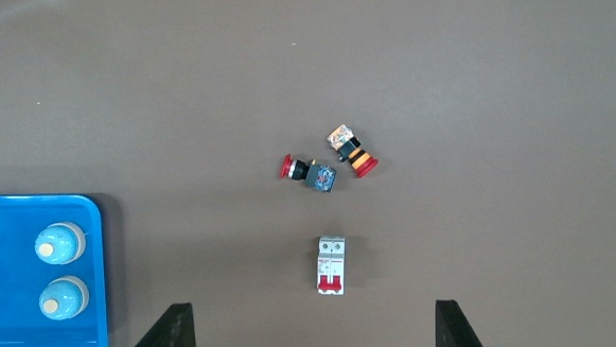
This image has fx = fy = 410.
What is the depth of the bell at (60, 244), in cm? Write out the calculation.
Physical span ≈ 6.3 cm
Opposite edges: (60, 222), (60, 264)
Apparent span = 264 − 222 = 42 px
Distance from the camera = focal length × physical span ÷ apparent span = 410 × 6.3 ÷ 42 = 61.5 cm
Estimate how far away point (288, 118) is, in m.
0.614
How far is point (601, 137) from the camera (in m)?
0.597
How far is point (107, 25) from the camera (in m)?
0.617
